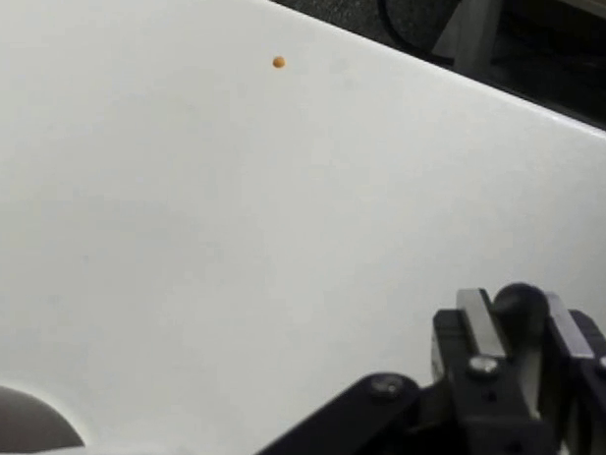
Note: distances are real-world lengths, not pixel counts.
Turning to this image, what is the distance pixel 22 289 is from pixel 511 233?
16.4 cm

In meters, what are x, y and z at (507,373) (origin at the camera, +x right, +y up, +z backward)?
(0.037, -0.027, -0.119)

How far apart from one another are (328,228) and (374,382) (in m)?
0.111

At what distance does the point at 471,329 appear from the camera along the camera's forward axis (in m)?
0.139

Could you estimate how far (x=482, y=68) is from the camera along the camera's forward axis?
685 millimetres

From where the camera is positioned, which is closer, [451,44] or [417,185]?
[417,185]

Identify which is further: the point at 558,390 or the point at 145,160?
the point at 145,160

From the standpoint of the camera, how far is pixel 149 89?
0.831ft

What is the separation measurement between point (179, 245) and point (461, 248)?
94 mm

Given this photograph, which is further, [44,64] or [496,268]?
[44,64]

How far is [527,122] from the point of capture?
22.9 cm

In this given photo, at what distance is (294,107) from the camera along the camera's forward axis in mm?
243

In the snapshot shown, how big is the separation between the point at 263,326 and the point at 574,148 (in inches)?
4.77

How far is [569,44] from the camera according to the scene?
815 millimetres

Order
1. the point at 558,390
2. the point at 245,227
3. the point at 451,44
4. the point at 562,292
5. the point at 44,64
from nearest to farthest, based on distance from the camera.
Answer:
the point at 558,390, the point at 562,292, the point at 245,227, the point at 44,64, the point at 451,44

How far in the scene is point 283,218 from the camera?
0.230 m

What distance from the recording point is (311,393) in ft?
0.688

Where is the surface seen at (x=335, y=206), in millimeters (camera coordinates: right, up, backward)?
(11, 7, -229)

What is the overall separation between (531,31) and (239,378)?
0.753 meters

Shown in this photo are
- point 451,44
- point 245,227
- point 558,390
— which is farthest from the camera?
point 451,44

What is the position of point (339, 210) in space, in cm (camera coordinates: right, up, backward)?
(1.3, 0.6, -22.8)

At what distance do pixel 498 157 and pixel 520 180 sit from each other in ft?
0.036

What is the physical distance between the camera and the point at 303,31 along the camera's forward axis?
0.253 metres
